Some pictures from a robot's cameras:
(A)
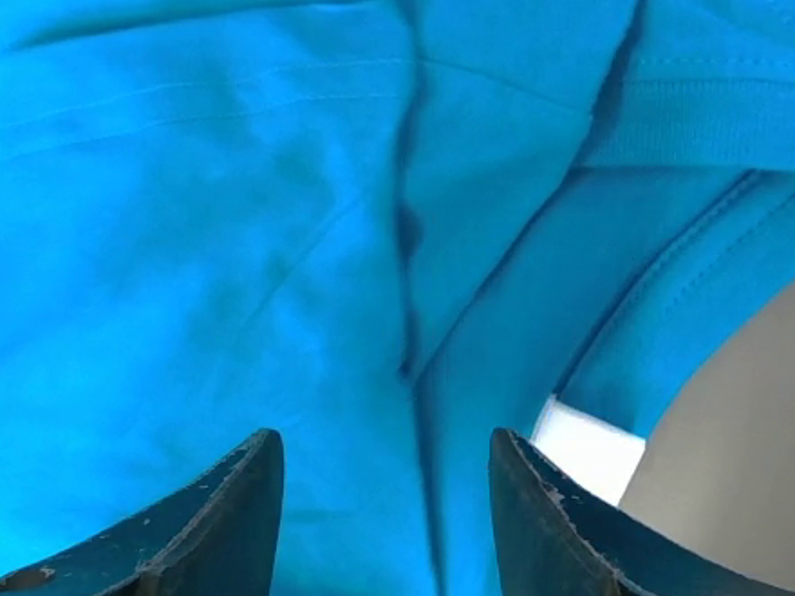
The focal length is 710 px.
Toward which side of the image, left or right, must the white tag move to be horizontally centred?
Left
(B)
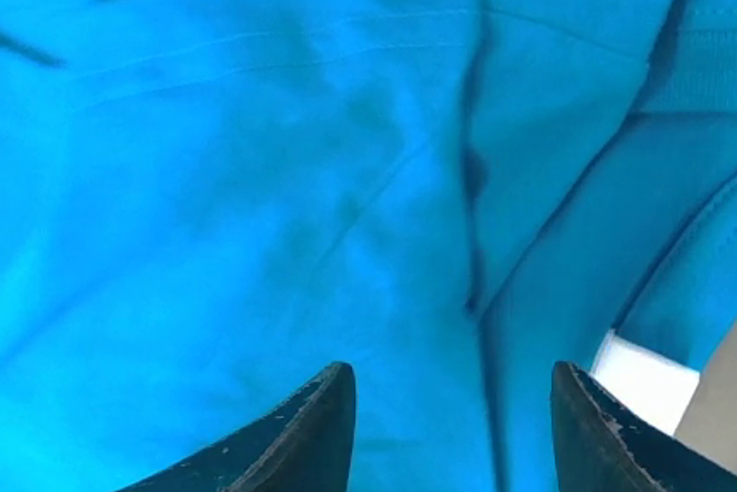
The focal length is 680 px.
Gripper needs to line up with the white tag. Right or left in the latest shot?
Right
